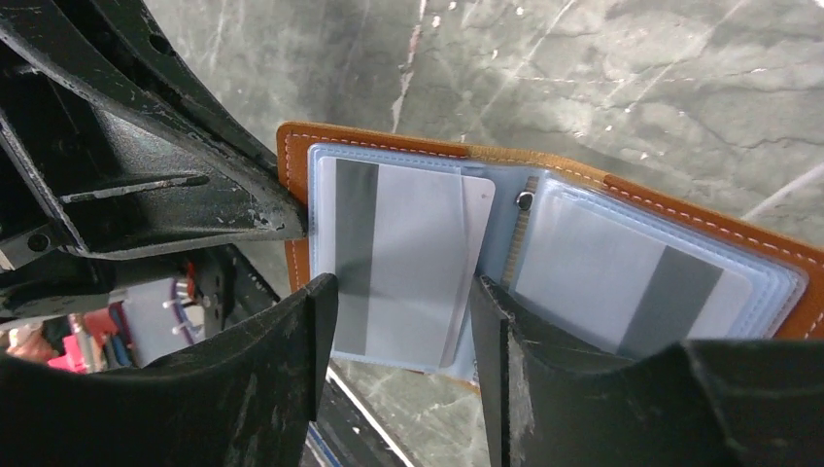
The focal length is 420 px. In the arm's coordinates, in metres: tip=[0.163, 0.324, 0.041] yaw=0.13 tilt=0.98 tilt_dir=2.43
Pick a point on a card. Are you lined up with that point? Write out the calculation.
Card: pixel (408, 224)
Going straight down, the gripper lands at: (403, 284)
Error right in the picture ≈ 0.009 m
Error up in the picture ≈ 0.024 m
Picture right, in the arm's axes = (cos(yaw), sin(yaw)) = (cos(0.13), sin(0.13)) = (0.992, 0.130)
Picture up, in the arm's axes = (-sin(yaw), cos(yaw)) = (-0.130, 0.992)
Move = error right × picture right + error up × picture up = 0.009 × (0.992, 0.130) + 0.024 × (-0.130, 0.992) = (0.006, 0.025) m
Target = tip + move = (0.163, 0.324) + (0.006, 0.025) = (0.169, 0.349) m
Length of the move = √(0.006² + 0.025²) = 0.026 m
Lined up (within 0.02 m)? 0.026 ≥ 0.02, so no
